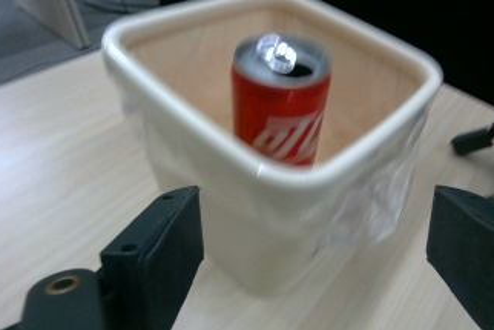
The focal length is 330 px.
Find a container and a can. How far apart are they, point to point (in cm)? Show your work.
Container: at (197, 168), depth ≈ 16.9 cm
Can: at (281, 108), depth ≈ 17.9 cm
Difference across the image ≈ 5.4 cm
Depth difference = 17.9 - 16.9 = 1.0 cm
Straight-line distance = √(difference across the image² + depth difference²) = √(5.4² + 1.0²) = 5.5 cm
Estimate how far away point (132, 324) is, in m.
0.067
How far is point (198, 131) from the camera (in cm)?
14.7
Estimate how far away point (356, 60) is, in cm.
25.2
